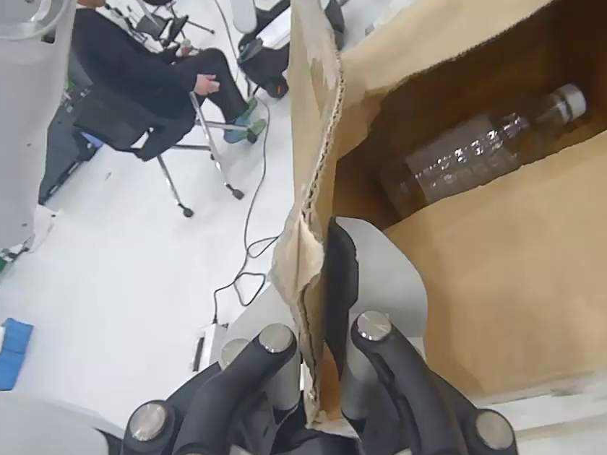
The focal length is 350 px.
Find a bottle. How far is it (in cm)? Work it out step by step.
Position in the image: (484, 147)
Edge pixels: (386, 192), (585, 102)
Size in pixels = √((585 - 386)² + (192 - 102)²) = 218 px
Actual size ≈ 18.9 cm
Depth = focal length × actual size / size in pixels = 350 × 18.9 / 218 = 30.3 cm
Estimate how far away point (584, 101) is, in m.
0.285
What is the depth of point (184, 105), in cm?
184.1
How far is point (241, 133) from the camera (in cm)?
222.3
